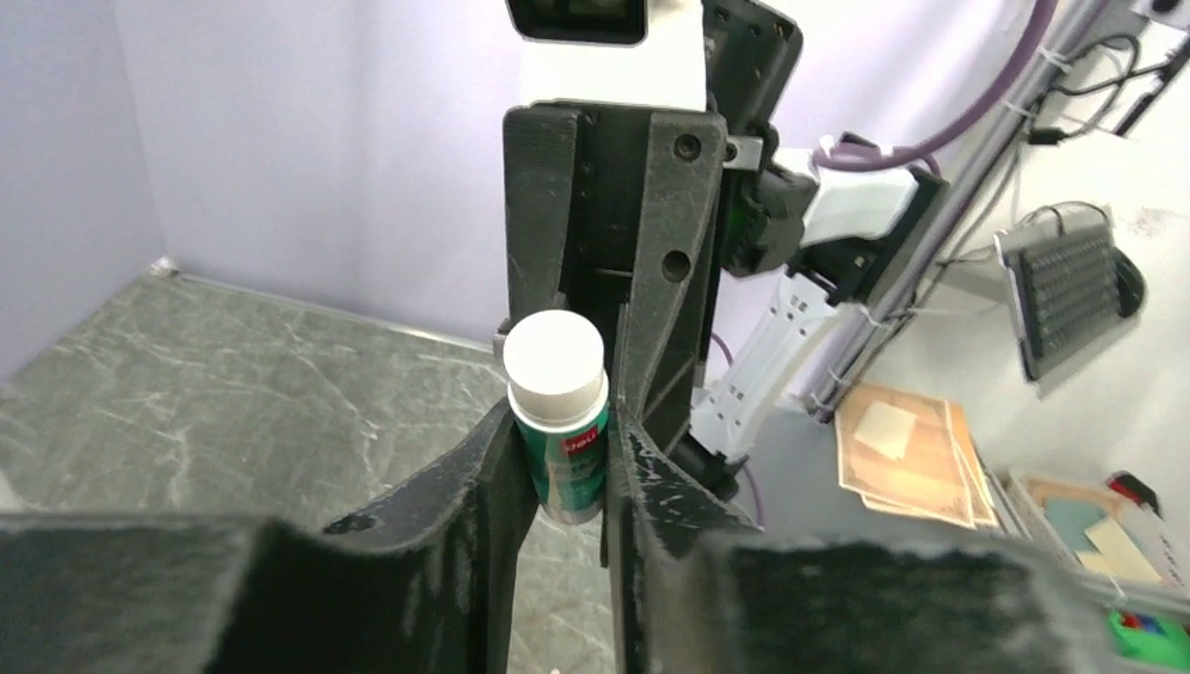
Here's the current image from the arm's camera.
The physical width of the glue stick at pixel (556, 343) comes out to 1.7 cm.
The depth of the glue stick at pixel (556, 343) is 10.7 cm.
